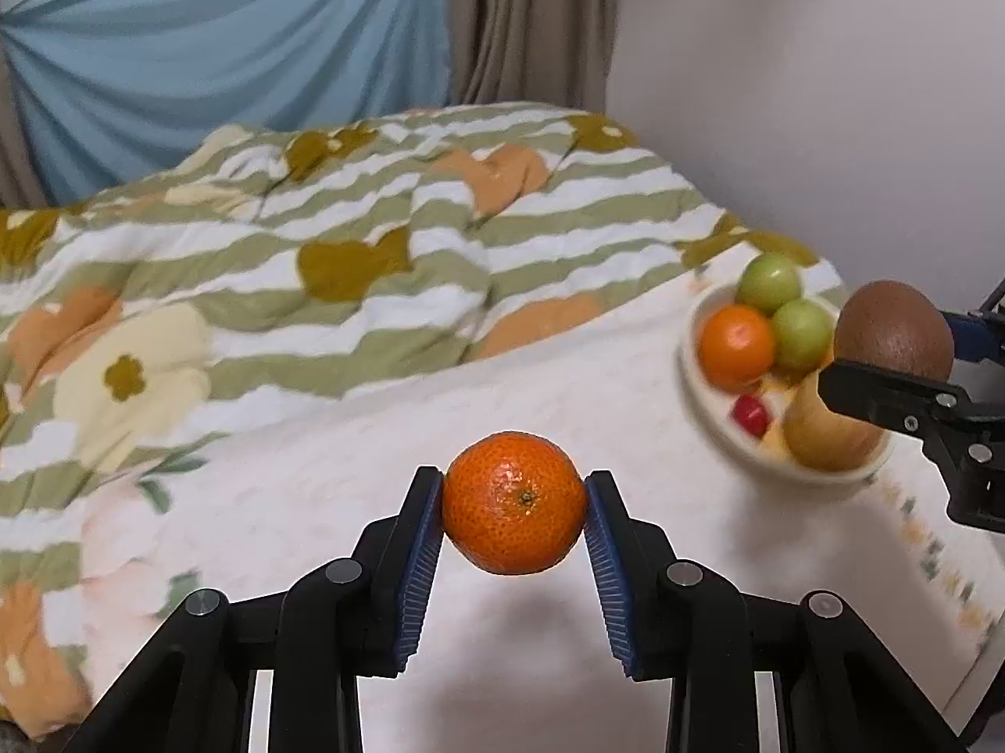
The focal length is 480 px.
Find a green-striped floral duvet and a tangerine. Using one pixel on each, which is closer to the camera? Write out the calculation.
Green-striped floral duvet: pixel (246, 273), depth ≈ 62.7 cm
Tangerine: pixel (513, 503), depth ≈ 10.3 cm
Depths: 10.3 < 62.7
Closer to the camera: tangerine
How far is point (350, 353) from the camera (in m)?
0.54
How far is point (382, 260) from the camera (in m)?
0.65
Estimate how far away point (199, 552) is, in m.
0.23
